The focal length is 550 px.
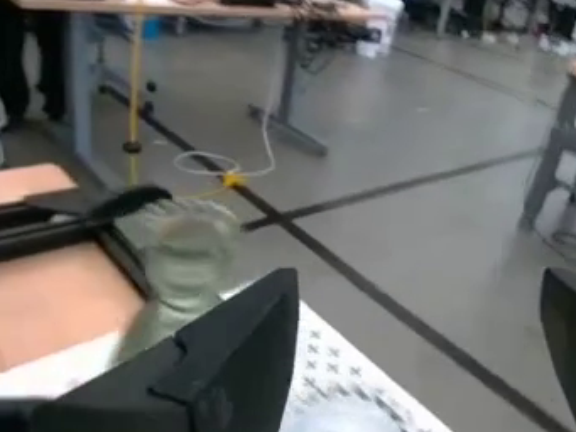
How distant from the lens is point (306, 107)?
3.628 m

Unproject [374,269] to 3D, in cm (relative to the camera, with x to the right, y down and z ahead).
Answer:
(34.2, 20.7, 212.7)

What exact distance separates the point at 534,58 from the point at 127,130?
4.236 m

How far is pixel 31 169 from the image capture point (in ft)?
2.246

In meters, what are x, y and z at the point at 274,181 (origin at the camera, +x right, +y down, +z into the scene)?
(-0.055, -0.168, 2.658)

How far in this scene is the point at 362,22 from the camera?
110.71 inches

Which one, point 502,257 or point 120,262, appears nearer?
point 120,262

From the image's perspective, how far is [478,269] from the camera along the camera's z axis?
2.207 m

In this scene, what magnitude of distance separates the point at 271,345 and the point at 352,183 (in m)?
2.679

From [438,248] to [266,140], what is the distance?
3.995 feet

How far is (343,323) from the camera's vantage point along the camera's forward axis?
183.4cm

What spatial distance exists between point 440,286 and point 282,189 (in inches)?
35.23

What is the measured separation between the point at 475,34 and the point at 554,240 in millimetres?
3537

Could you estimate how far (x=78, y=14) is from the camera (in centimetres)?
236.6

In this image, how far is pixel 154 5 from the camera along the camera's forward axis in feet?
6.888

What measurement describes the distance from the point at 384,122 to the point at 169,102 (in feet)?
4.451

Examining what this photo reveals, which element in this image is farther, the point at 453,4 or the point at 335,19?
the point at 453,4

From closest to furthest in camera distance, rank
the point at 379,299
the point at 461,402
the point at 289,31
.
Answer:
1. the point at 461,402
2. the point at 379,299
3. the point at 289,31

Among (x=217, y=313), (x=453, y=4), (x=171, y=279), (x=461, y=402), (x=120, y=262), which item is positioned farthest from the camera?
(x=453, y=4)

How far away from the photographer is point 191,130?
10.040 ft

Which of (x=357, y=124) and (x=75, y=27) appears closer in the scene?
(x=75, y=27)

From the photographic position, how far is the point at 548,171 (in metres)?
2.432

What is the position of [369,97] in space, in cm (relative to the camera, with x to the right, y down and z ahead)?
(61.1, -88.8, 400.9)
